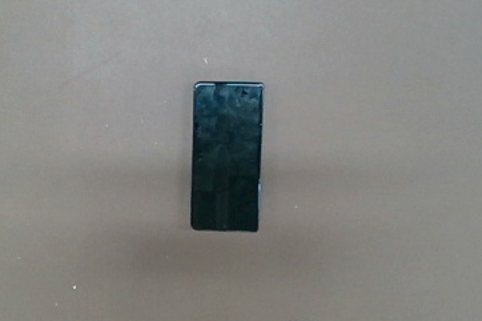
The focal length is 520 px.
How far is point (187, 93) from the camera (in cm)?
53.8
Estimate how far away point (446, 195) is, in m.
0.543
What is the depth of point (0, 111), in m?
0.546
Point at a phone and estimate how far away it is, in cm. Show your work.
Location: (227, 107)
Endpoints: (224, 231), (228, 82)
Apparent span = sqrt((228 - 224)^2 + (231 - 82)^2) = 149 px
True span: about 15.6 cm
Distance from the camera = focal length * true span / apparent span = 520 * 15.6 / 149 = 54.4 cm
